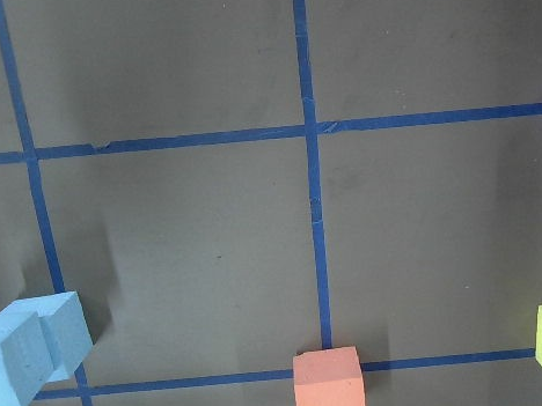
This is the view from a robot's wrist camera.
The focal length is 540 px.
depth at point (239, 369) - 528 millimeters
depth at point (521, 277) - 493 millimeters
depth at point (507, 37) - 443 millimeters
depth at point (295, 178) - 480 millimeters
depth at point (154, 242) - 500 millimeters
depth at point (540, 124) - 458 millimeters
